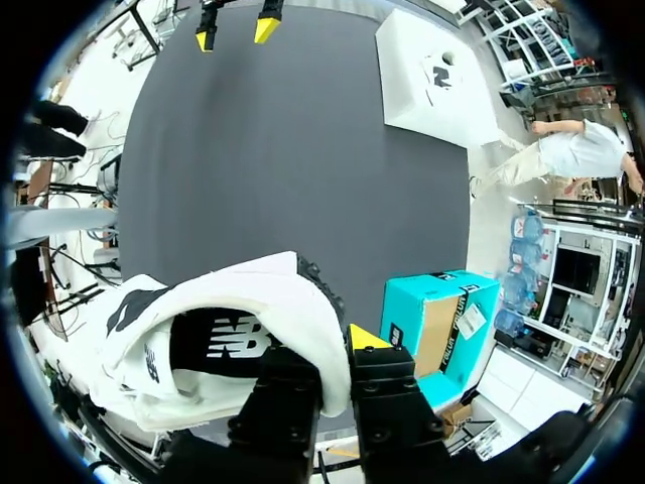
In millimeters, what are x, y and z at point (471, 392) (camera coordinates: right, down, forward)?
(2083, 2256, 2229)

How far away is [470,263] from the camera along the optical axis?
1641 millimetres

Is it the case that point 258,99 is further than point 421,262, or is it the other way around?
point 421,262

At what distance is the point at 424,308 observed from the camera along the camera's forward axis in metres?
0.363

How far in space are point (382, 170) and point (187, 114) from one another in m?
0.484

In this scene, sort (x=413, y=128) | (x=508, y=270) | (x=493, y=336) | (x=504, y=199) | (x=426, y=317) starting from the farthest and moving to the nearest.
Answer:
(x=493, y=336) > (x=508, y=270) > (x=504, y=199) > (x=426, y=317) > (x=413, y=128)

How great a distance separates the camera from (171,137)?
31.6 centimetres

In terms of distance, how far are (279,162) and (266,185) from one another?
0.054m

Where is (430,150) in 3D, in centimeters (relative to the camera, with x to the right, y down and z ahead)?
(25.3, -26.4, 49.1)

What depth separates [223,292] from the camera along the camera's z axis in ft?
0.266

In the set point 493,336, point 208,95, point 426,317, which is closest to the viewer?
point 208,95

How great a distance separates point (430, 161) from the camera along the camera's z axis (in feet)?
1.627

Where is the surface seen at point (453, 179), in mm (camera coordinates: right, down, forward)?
(333, -197, 525)

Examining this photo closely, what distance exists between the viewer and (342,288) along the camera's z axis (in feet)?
1.569

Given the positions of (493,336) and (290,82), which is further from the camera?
(493,336)

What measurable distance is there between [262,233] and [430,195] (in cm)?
42.5

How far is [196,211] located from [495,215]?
2304mm

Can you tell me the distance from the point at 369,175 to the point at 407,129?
0.592 ft

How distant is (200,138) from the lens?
0.340 metres

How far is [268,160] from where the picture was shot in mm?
393

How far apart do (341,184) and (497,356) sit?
3.159 metres

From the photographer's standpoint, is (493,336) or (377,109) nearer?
(377,109)

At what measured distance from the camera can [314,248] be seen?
0.447m
